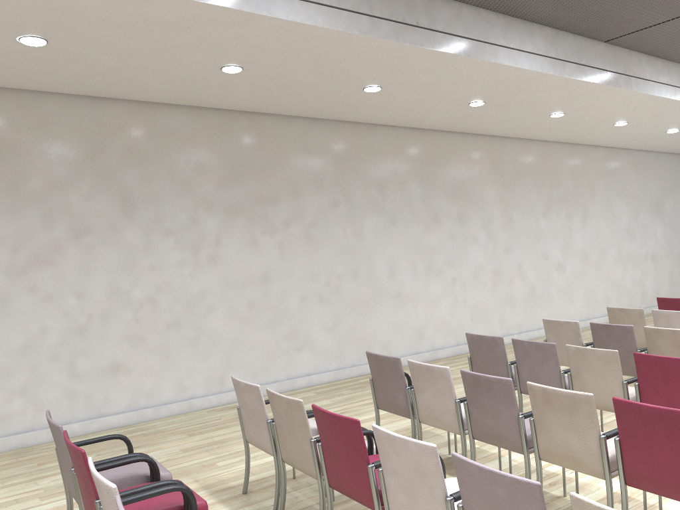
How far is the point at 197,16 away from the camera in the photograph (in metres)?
4.24

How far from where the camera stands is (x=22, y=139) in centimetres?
583

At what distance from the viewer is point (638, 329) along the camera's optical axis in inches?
270

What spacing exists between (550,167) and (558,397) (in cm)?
812

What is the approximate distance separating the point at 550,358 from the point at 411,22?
10.2ft

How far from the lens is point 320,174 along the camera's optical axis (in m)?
7.86

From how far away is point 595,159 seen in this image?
11.6 meters

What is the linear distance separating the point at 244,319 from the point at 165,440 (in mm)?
1852

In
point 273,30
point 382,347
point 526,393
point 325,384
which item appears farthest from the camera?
point 382,347

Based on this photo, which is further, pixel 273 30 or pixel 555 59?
pixel 555 59

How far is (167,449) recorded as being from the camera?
17.8ft

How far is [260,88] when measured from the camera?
20.4 feet

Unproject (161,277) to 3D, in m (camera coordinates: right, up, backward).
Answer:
(-2.00, -0.24, -6.60)

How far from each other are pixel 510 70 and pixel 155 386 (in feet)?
16.7

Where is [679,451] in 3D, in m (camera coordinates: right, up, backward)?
(1.71, -0.99, -2.97)

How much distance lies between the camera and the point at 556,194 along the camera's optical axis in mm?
10851

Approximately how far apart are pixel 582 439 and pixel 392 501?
4.04 feet

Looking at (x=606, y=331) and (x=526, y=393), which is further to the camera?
(x=606, y=331)

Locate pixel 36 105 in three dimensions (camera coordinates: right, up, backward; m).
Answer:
(-3.04, 1.50, -5.91)

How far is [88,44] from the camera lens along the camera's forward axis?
4.68 metres

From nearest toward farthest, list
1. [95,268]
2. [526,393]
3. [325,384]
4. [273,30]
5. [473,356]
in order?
[273,30], [526,393], [473,356], [95,268], [325,384]

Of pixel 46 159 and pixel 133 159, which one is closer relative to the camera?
pixel 46 159

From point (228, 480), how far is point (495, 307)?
631 centimetres
